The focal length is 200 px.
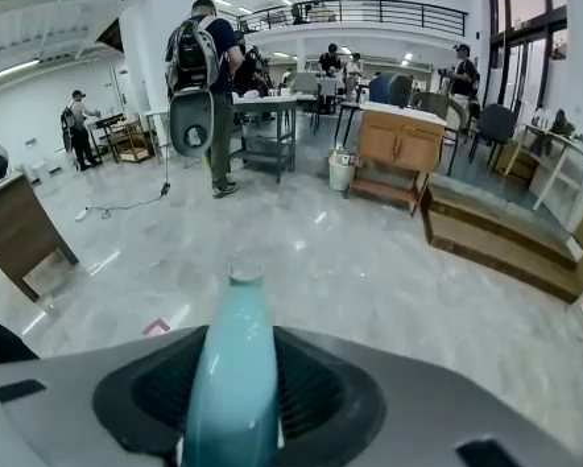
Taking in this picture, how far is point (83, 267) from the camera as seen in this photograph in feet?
2.979

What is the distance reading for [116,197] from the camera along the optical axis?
165.7cm

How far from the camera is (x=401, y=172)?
176.9 centimetres

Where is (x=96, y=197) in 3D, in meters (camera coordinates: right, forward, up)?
(-2.302, 1.662, 0.447)

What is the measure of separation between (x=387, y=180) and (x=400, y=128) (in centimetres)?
60.6

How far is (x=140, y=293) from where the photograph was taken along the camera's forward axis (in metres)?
0.862

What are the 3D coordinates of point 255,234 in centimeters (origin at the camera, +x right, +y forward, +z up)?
(-24.1, 132.5, -0.6)

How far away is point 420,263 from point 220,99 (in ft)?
5.528

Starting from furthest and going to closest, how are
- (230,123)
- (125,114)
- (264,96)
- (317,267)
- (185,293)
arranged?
(125,114), (264,96), (230,123), (317,267), (185,293)

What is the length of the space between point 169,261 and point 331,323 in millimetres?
973

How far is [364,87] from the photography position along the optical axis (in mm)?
4621

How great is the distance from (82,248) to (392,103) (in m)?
3.135

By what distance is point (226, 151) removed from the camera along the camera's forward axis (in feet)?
4.790

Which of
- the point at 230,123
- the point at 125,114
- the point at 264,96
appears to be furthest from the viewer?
the point at 125,114

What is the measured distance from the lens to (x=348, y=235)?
4.514 feet

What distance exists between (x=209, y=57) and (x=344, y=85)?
14.638ft

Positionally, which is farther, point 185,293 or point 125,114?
point 125,114

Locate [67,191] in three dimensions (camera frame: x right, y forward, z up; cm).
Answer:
(-330.3, 179.4, 64.3)

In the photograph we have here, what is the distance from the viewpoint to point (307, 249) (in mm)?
1245

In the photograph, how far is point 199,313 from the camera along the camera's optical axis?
845mm

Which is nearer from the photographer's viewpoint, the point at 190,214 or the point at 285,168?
the point at 190,214

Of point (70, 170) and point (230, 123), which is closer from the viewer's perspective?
point (230, 123)

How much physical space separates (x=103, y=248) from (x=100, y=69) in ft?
18.369
